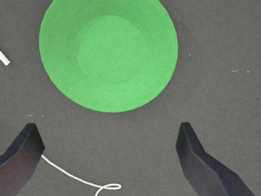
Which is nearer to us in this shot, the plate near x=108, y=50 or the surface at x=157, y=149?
plate near x=108, y=50
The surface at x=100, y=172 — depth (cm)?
35.8
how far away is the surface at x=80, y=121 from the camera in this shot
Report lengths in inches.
11.2
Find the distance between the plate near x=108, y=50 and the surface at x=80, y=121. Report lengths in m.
0.129
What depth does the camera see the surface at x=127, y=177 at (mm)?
370
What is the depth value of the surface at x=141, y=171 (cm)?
36.1
